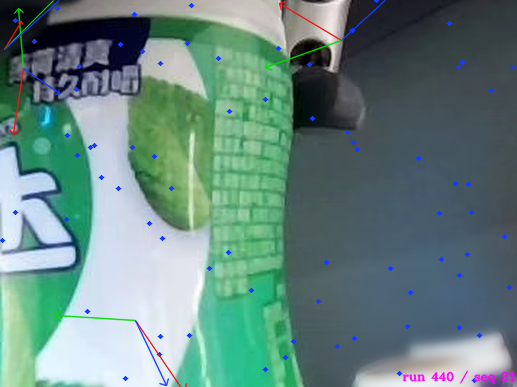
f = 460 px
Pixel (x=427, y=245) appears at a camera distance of 14.1 inches.
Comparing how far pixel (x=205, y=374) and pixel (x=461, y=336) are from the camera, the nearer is pixel (x=205, y=374).
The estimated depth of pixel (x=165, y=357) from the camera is 2.6 inches.
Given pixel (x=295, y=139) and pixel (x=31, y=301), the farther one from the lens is pixel (x=295, y=139).
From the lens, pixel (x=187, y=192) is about 2.8 inches away.
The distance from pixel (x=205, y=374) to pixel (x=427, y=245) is 12.5 inches.
